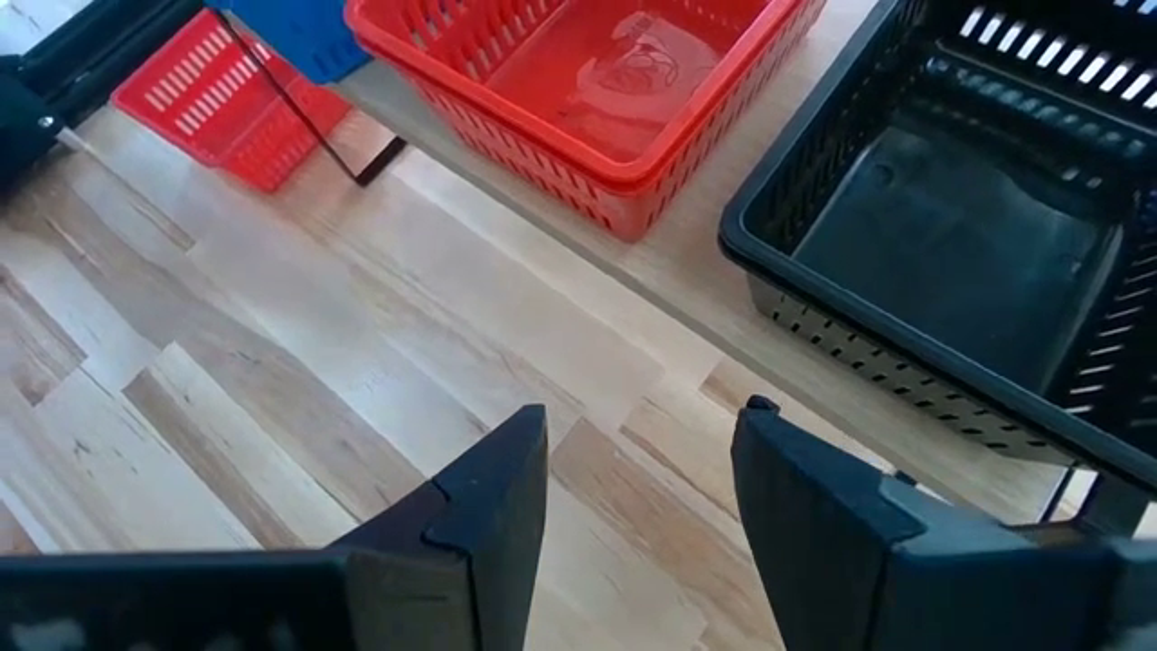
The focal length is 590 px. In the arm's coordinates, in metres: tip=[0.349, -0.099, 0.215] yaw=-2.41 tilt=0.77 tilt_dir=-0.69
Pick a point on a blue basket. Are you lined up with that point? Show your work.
Blue basket: at (299, 26)
Where the gripper would land if lowered vertically: (667, 522)
Error right in the image ≈ -0.133 m
Error up in the image ≈ 0.172 m
Image right, in the arm's axes = (cos(yaw), sin(yaw)) = (cos(-2.41), sin(-2.41)) = (-0.744, -0.668)
Image up, in the arm's axes = (-sin(yaw), cos(yaw)) = (0.668, -0.744)
Move = error right × image right + error up × image up = -0.133 × (-0.744, -0.668) + 0.172 × (0.668, -0.744) = (0.214, -0.039) m
New position = tip + move = (0.349, -0.099) + (0.214, -0.039) = (0.563, -0.138) m
Length of the move = √(0.214² + (-0.039)²) = 0.218 m
Lined up (within 0.02 m)? 0.218 ≥ 0.02, so no
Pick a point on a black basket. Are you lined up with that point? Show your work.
Black basket: at (937, 232)
Where the gripper would land if lowered vertically: (667, 522)
Error right in the image ≈ 0.095 m
Error up in the image ≈ 0.079 m
Image right, in the arm's axes = (cos(yaw), sin(yaw)) = (cos(-2.41), sin(-2.41)) = (-0.744, -0.668)
Image up, in the arm's axes = (-sin(yaw), cos(yaw)) = (0.668, -0.744)
Move = error right × image right + error up × image up = 0.095 × (-0.744, -0.668) + 0.079 × (0.668, -0.744) = (-0.018, -0.122) m
New position = tip + move = (0.349, -0.099) + (-0.018, -0.122) = (0.331, -0.221) m
Length of the move = √((-0.018)² + (-0.122)²) = 0.123 m
Lined up (within 0.02 m)? 0.123 ≥ 0.02, so no
